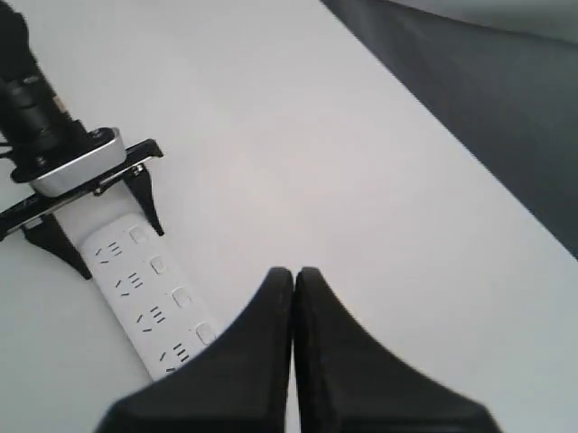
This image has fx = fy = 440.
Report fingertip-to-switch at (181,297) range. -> From the end effector fingertips to the switch at (181,297) it is 31.9 centimetres.
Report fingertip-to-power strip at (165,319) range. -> From the end effector fingertips to the power strip at (165,319) it is 31.5 centimetres.
